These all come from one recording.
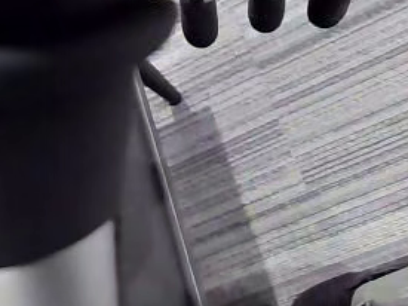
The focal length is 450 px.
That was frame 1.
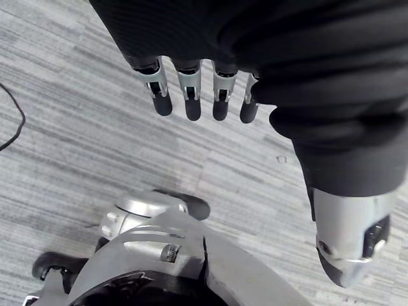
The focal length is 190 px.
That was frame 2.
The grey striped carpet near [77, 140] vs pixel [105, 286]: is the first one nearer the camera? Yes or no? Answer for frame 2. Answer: no
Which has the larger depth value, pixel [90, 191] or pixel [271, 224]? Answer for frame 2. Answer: pixel [271, 224]
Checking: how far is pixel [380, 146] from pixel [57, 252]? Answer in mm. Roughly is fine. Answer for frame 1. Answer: 575
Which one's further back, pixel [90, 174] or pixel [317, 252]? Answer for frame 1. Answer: pixel [317, 252]
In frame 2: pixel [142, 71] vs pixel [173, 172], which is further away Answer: pixel [173, 172]
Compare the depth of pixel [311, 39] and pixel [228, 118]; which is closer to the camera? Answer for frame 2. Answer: pixel [311, 39]
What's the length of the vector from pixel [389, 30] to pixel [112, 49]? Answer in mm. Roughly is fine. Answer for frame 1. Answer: 633
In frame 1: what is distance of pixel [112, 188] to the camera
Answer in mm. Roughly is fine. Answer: 81
